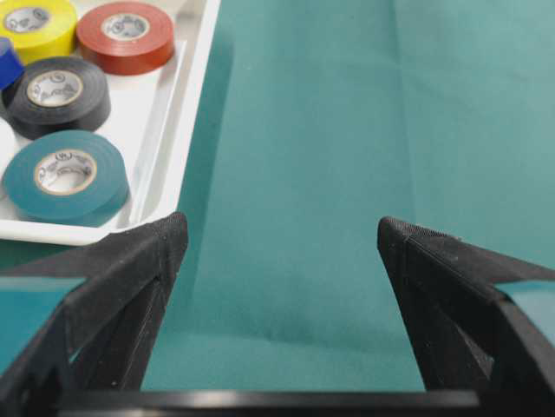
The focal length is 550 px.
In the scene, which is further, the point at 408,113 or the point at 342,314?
the point at 408,113

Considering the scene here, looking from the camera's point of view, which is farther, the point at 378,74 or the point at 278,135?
the point at 378,74

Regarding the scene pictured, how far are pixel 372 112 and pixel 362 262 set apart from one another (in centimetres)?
14.0

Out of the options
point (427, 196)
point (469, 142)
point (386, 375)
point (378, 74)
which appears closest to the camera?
point (386, 375)

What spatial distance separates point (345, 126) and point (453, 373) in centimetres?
30.9

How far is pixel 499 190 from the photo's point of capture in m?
0.388

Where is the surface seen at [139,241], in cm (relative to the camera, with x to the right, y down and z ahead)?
(-3.1, 0.9, 13.2)

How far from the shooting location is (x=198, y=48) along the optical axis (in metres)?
0.392

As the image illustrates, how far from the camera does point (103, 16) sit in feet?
1.451

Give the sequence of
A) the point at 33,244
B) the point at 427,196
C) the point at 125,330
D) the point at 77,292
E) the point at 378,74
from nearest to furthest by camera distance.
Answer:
1. the point at 77,292
2. the point at 125,330
3. the point at 33,244
4. the point at 427,196
5. the point at 378,74

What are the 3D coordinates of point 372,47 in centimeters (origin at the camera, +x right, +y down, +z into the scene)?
(9.0, -13.7, 48.0)

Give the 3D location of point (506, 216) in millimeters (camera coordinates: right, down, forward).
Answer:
(161, 8, 373)

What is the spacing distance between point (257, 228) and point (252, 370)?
0.303 ft

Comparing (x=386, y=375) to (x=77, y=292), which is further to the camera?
(x=386, y=375)

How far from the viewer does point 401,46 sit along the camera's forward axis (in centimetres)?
48.4

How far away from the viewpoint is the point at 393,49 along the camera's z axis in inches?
18.96

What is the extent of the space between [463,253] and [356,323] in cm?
20.5

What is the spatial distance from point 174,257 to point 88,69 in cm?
29.3

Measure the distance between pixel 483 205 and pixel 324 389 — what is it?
0.176 m

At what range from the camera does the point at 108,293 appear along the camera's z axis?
0.108m

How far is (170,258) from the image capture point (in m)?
0.148

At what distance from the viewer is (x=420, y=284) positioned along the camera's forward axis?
129 millimetres

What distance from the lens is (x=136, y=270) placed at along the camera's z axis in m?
0.122
